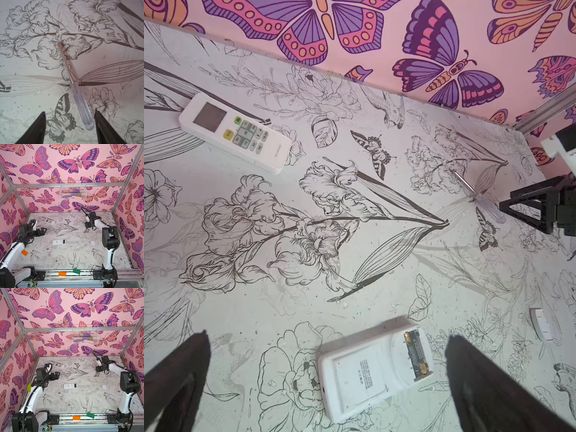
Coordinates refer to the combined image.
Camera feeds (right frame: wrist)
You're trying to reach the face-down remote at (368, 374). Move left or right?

Hmm, right.

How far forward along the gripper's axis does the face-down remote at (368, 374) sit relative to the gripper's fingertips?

98mm from the fingertips.

